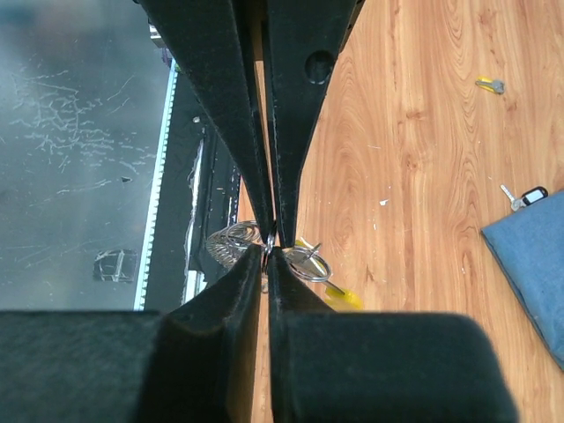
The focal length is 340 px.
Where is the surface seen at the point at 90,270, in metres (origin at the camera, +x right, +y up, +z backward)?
(-0.268, -0.087, -0.482)

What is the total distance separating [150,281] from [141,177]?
156 millimetres

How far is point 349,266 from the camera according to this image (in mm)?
515

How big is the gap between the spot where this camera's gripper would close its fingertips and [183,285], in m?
0.37

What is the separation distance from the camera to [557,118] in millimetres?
603

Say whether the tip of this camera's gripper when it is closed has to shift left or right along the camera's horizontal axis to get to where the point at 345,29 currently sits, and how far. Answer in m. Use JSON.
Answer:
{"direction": "right", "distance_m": 0.022}

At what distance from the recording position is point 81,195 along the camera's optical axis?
0.50 metres

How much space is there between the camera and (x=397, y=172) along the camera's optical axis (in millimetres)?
556

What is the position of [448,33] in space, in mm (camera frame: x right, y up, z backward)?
(314, 324, -627)

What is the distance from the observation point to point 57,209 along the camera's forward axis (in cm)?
49.7

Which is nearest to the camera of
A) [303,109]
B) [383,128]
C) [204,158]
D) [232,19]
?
[232,19]

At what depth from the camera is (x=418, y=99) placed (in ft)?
1.94

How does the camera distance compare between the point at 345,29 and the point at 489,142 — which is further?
the point at 489,142

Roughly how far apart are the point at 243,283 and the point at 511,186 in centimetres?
61.4

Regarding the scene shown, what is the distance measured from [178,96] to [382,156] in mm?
346

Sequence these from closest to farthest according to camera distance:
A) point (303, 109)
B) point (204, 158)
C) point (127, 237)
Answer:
point (303, 109) → point (127, 237) → point (204, 158)

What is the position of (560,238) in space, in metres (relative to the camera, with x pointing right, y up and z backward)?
(0.444, -0.046, -0.535)

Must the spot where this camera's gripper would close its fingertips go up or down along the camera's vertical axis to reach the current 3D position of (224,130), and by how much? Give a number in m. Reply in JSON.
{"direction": "up", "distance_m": 0.043}

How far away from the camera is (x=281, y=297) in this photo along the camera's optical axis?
0.09m

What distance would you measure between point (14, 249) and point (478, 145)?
2.423 ft

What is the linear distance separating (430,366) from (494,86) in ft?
2.37

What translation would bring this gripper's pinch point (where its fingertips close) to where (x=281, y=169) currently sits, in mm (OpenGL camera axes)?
(7, 33, 35)

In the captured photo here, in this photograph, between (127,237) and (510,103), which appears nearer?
(127,237)

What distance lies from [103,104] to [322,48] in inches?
21.85

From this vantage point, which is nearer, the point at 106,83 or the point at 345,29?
the point at 345,29

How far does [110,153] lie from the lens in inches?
20.55

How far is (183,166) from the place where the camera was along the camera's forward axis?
1.729ft
